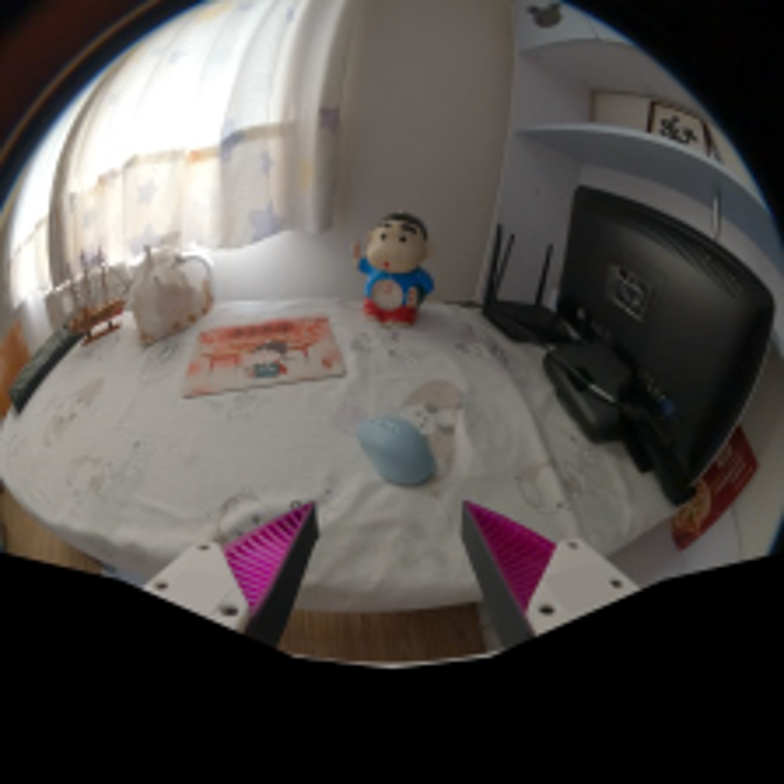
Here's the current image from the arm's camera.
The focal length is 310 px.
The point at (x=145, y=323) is 4.5 centimetres above the tabletop.
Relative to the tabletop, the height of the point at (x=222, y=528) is 0.0 centimetres.
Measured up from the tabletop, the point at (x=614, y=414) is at 6.1 centimetres.
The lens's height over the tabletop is 28.5 centimetres.
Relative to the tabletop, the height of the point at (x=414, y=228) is 19.5 centimetres.
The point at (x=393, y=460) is 2.0 centimetres above the tabletop.
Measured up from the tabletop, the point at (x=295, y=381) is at 0.0 centimetres.
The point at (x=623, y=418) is 6.6 centimetres above the tabletop.
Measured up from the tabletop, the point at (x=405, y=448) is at 2.9 centimetres.
